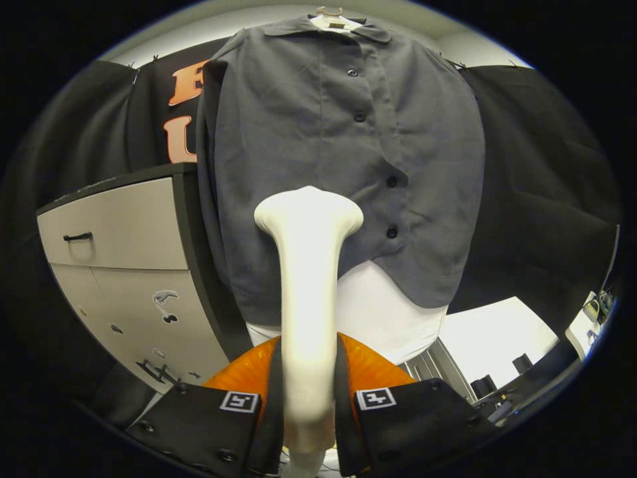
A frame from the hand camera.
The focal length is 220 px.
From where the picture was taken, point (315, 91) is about 22.4 cm away.
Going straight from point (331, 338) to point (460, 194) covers 29.2 cm.
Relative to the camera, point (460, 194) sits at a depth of 26.8 cm.
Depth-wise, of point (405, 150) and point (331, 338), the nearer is point (331, 338).
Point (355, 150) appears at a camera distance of 24.6 cm.
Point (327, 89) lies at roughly 22.3 cm from the camera.
